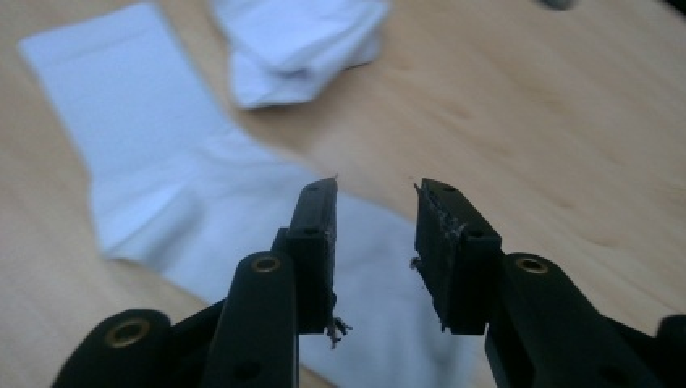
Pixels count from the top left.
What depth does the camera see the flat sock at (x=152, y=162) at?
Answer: About 17.8cm.
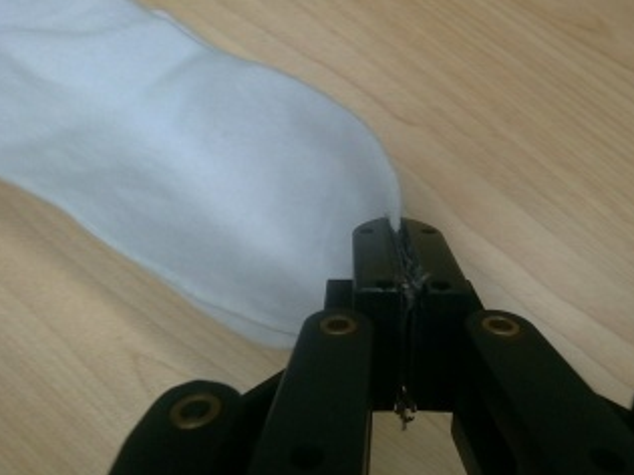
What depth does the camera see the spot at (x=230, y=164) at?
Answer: About 15.4cm.
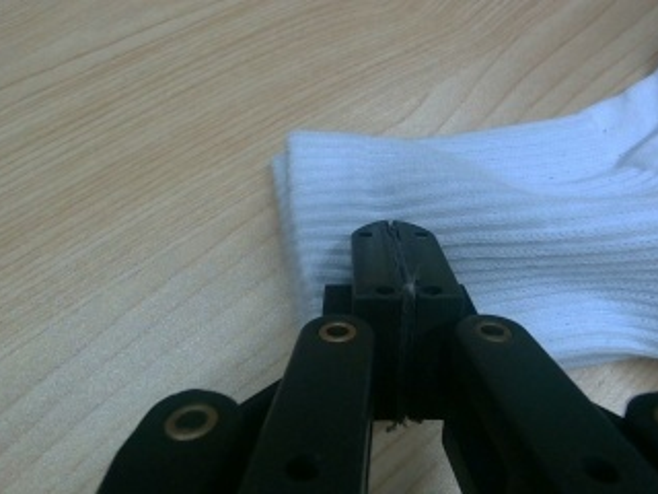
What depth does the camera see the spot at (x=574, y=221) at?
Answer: About 9.6cm.
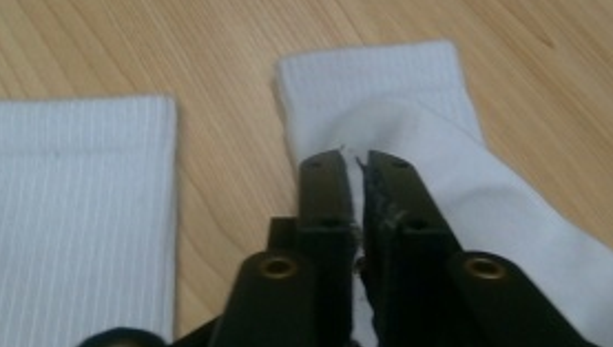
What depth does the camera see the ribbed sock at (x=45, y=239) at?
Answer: About 14.3cm.
